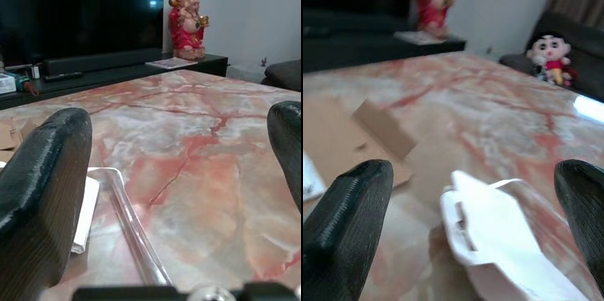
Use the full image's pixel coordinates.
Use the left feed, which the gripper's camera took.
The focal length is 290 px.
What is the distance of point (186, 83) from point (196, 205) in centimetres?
52.3

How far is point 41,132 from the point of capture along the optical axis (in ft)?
0.238

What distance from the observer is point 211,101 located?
620 millimetres

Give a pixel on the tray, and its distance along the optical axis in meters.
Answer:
(133, 230), 0.265 meters

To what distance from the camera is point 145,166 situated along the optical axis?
375 millimetres

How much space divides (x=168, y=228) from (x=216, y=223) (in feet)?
0.150

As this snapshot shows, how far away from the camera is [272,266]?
0.229 m

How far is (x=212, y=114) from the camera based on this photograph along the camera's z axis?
54.7 cm

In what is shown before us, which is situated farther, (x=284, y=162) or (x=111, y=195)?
(x=111, y=195)

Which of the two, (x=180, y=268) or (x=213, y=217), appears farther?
(x=213, y=217)

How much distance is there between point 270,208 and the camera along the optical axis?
294 millimetres

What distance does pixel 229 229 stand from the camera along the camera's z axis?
269 millimetres

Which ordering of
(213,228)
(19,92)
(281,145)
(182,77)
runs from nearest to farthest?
1. (281,145)
2. (213,228)
3. (182,77)
4. (19,92)

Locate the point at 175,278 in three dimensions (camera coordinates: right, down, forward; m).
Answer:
(0.019, 0.097, 0.222)

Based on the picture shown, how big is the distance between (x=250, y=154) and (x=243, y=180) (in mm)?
72

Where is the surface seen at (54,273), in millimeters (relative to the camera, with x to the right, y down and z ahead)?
(-24, 31, 73)

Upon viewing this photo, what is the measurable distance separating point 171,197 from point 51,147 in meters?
0.256

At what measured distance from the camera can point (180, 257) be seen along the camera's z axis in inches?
9.45
